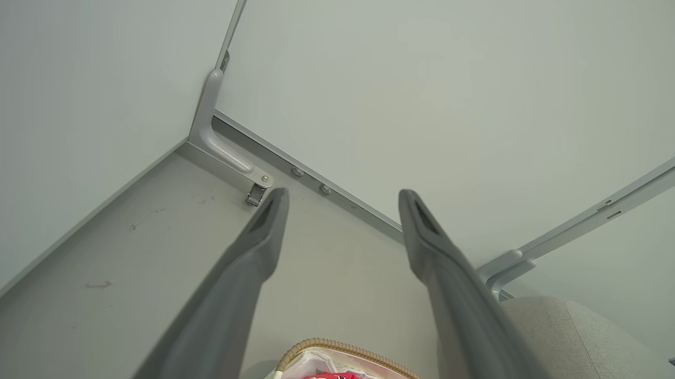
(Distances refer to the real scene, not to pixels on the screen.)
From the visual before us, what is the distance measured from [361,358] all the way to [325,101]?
509 millimetres

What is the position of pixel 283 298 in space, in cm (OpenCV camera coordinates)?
(-11.0, 22.5, 57.3)

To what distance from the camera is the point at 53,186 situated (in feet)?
0.937

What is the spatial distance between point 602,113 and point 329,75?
570 millimetres

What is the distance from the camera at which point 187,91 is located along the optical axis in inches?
17.72

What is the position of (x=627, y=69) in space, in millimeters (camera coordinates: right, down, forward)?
(541, -224, 480)

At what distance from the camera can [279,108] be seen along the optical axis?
0.652 m

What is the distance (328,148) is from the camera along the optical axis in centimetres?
70.3

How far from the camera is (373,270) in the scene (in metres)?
0.765

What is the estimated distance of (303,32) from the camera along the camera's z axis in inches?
21.19

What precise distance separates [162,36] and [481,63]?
0.532 metres

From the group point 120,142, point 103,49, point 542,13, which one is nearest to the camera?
point 103,49

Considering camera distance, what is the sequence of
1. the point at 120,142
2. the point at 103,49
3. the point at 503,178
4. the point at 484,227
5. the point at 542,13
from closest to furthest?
the point at 103,49 → the point at 120,142 → the point at 542,13 → the point at 503,178 → the point at 484,227

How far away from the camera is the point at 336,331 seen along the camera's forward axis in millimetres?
592

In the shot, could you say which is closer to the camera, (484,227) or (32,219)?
(32,219)

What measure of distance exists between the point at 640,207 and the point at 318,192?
0.845 meters

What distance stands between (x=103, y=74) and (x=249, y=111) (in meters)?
0.417

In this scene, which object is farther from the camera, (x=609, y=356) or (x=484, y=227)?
(x=484, y=227)

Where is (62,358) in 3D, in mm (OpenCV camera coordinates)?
(-367, 227, 344)

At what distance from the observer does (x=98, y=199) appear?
39.1 cm

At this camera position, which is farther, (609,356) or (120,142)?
(609,356)

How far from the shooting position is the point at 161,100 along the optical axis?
0.393m

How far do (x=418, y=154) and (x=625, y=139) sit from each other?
0.439m
